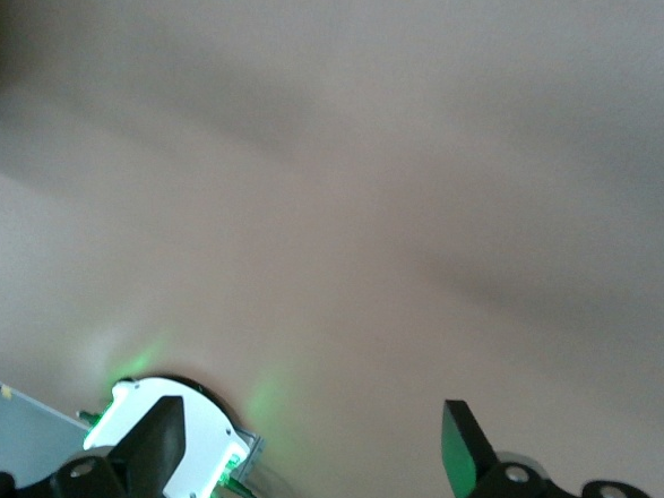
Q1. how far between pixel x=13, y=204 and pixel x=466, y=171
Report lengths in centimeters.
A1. 44 cm

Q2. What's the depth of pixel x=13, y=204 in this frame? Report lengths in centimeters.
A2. 44 cm

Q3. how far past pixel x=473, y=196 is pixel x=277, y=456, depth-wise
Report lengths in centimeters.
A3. 25 cm

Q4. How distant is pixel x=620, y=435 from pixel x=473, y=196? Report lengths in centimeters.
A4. 26 cm

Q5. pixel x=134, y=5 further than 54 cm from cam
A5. nope

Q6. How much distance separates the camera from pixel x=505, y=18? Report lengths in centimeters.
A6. 24 cm

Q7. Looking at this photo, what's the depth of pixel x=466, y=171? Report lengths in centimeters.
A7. 29 cm

